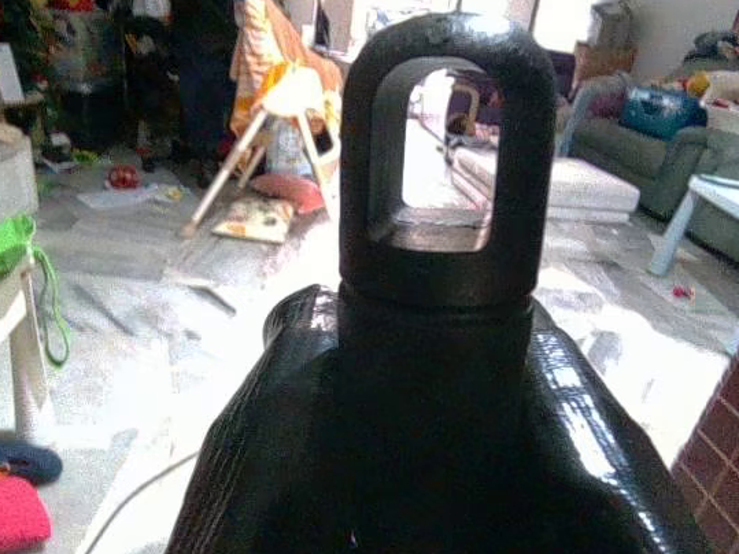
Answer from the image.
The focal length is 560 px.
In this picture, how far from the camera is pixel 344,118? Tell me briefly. 2.6 inches from the camera.
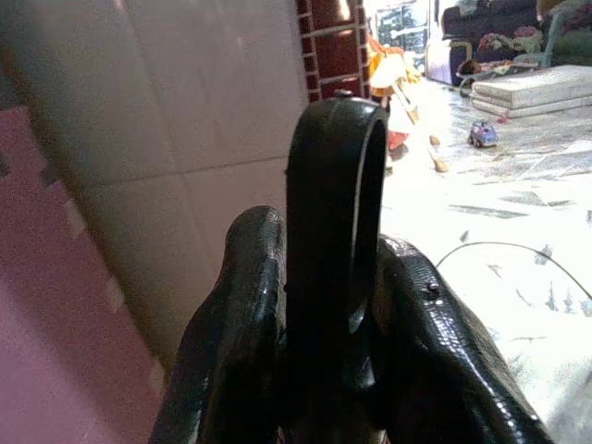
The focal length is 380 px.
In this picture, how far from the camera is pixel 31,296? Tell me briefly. 13.3 inches from the camera.
